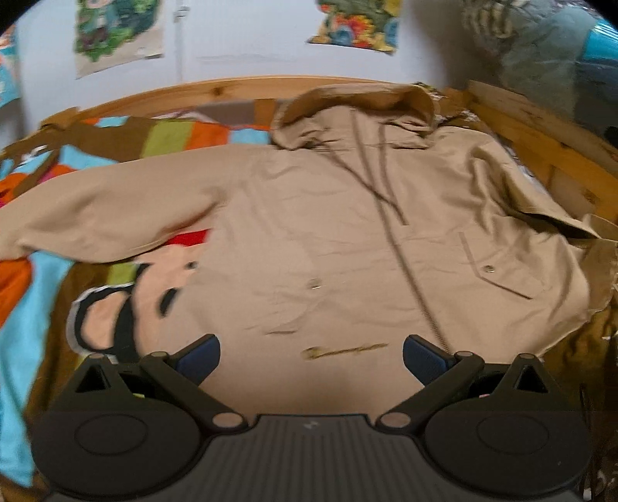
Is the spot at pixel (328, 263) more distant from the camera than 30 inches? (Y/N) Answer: N
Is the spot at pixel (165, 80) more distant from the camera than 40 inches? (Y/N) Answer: N
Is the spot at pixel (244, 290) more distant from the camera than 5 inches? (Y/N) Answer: Y
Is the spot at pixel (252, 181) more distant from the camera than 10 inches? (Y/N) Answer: Y
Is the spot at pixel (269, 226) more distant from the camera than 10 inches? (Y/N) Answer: Y
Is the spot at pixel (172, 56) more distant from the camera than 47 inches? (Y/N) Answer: N
